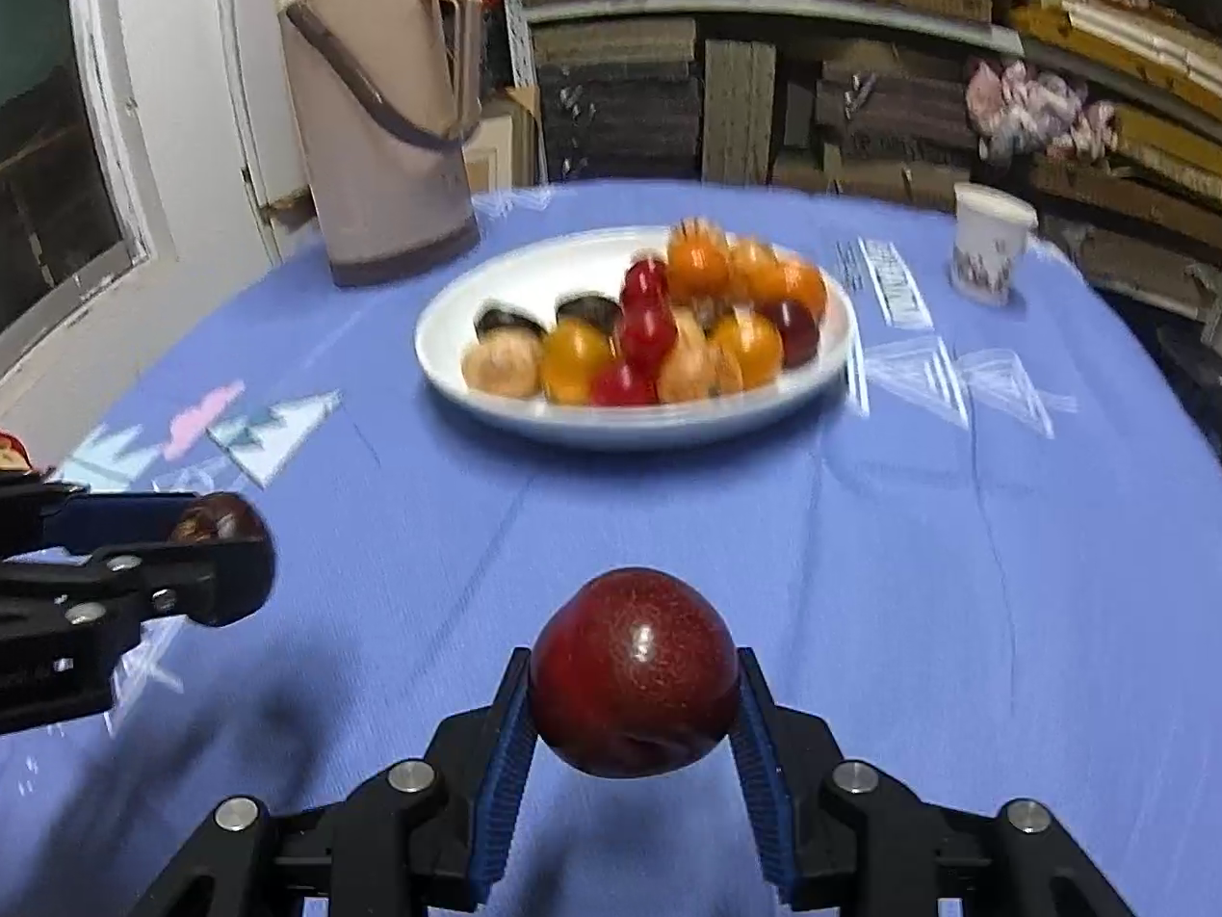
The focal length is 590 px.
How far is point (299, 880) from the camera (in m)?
0.060
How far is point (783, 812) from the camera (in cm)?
7.0
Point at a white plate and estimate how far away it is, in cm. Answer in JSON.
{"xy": [530, 277], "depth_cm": 40.5}
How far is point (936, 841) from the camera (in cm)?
6.3
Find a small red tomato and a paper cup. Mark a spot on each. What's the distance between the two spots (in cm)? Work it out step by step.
Small red tomato: pixel (620, 386), depth ≈ 26.8 cm
Paper cup: pixel (995, 225), depth ≈ 35.4 cm
Gap in the image plane ≈ 33.2 cm
Depth gap = 35.4 − 26.8 = 8.6 cm
Total distance = √(gap in the image plane² + depth gap²) = √(33.2² + 8.6²) = 34.3 cm
